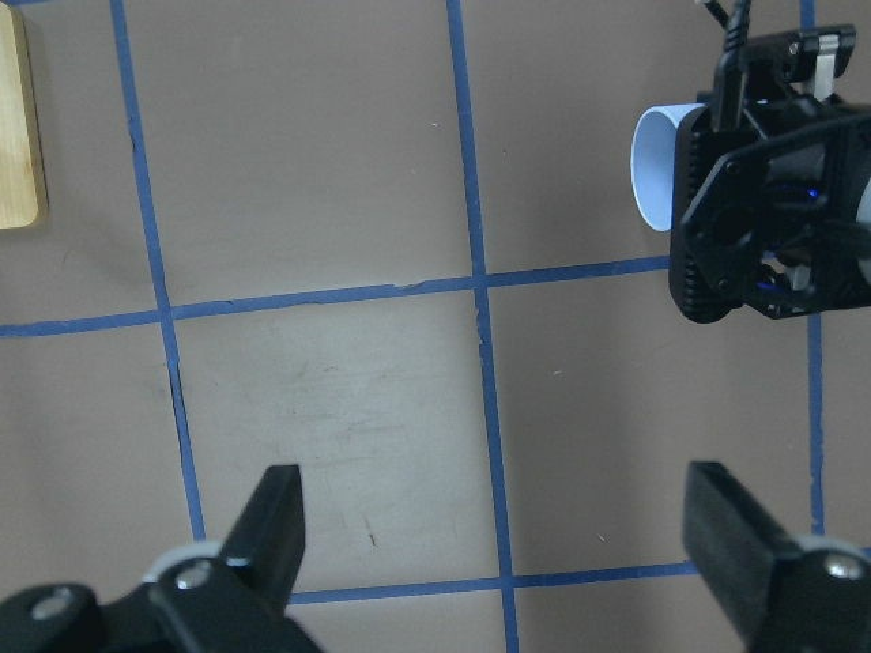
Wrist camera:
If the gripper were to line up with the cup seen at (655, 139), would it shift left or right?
Right

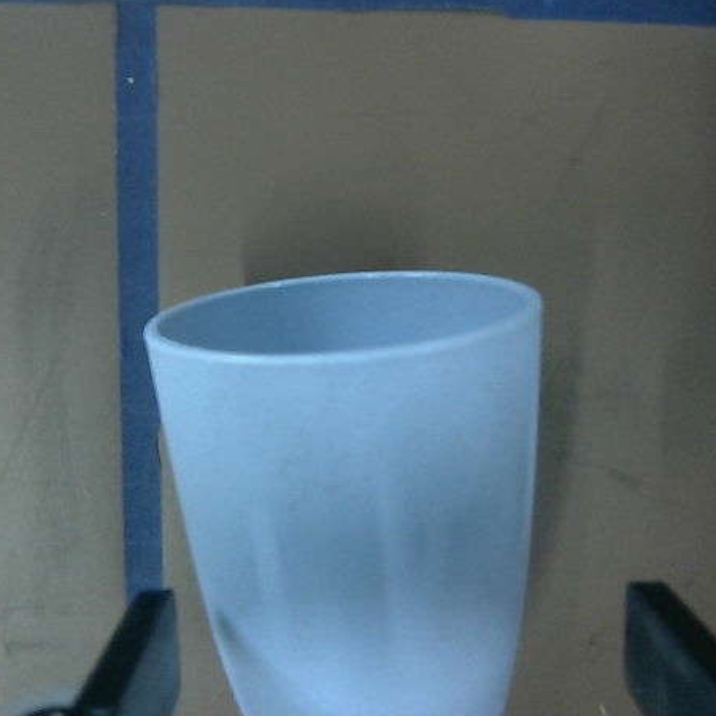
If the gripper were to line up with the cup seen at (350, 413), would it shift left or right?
Left

